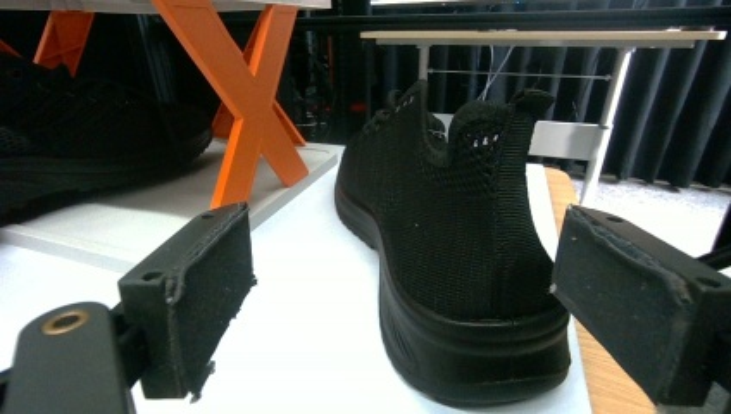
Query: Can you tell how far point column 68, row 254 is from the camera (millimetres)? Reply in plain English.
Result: Point column 68, row 254 has a depth from the camera of 260 mm.
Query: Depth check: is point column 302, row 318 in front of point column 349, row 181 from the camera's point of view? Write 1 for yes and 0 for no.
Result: 1
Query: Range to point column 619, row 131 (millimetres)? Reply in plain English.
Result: The depth of point column 619, row 131 is 1910 mm.
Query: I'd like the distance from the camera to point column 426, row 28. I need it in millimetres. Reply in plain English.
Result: The camera sees point column 426, row 28 at a depth of 1382 mm.
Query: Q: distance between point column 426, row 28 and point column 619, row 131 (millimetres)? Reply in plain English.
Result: The vector from point column 426, row 28 to point column 619, row 131 has a length of 1234 mm.
